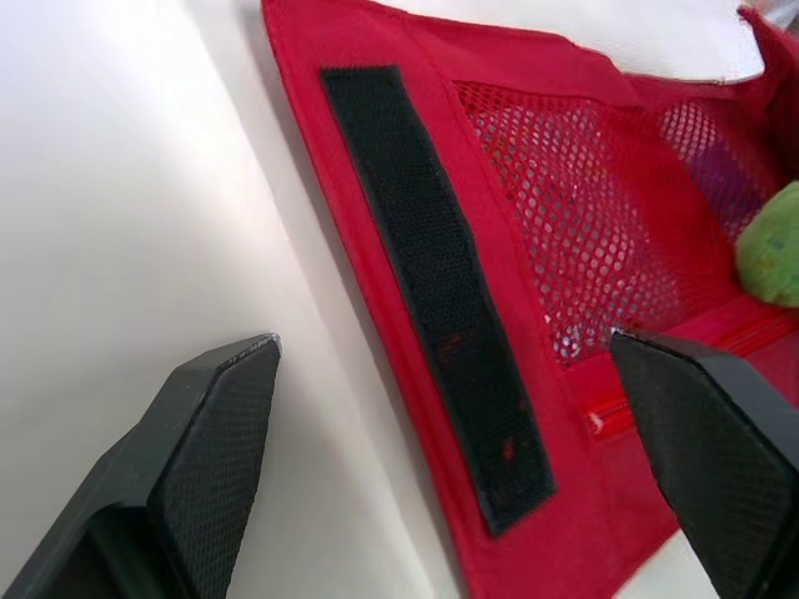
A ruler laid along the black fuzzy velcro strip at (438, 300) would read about 4.3 inches.
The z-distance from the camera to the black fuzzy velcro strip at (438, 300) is 4.3 inches.
